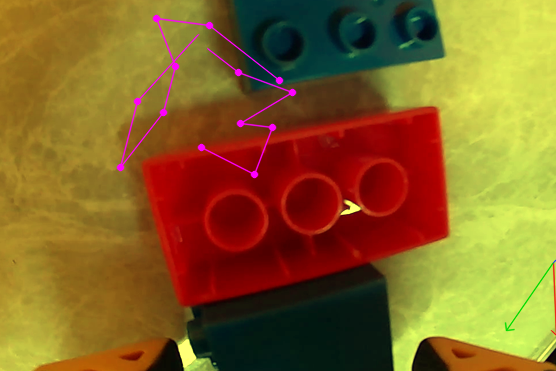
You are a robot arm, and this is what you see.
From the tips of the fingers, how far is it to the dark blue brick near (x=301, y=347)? 2.3 cm
